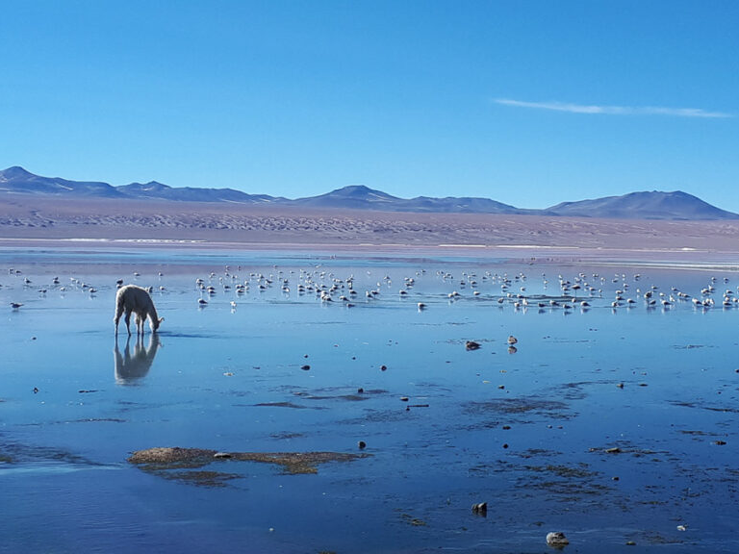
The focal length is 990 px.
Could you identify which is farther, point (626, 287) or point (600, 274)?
point (600, 274)

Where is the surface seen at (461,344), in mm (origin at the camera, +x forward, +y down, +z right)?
(17139, 1184, 1603)

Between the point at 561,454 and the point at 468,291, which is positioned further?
the point at 468,291

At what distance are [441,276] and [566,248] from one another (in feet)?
141

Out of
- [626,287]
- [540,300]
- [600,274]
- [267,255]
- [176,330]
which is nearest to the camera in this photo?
[176,330]

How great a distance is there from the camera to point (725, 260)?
5675cm

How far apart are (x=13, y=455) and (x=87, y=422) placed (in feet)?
4.82

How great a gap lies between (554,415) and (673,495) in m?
3.15

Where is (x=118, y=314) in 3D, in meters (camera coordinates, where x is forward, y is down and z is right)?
(18.00, 0.69, -4.53)

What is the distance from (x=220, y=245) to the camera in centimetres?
7410

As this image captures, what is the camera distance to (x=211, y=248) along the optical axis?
68.0 m

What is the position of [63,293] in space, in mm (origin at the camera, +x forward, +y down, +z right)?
(26770, 452, -8215)

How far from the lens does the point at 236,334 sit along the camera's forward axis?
18.4m

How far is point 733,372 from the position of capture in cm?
1434

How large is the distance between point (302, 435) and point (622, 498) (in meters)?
3.51

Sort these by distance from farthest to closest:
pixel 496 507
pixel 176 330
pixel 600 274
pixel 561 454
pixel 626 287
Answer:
1. pixel 600 274
2. pixel 626 287
3. pixel 176 330
4. pixel 561 454
5. pixel 496 507

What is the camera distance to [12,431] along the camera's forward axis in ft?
33.2

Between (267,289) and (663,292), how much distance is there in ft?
39.5

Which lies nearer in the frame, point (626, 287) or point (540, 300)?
point (540, 300)

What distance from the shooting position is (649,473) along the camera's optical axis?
28.5 feet

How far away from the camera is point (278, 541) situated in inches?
276

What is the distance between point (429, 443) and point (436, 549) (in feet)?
9.78

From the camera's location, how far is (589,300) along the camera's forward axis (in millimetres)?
26619
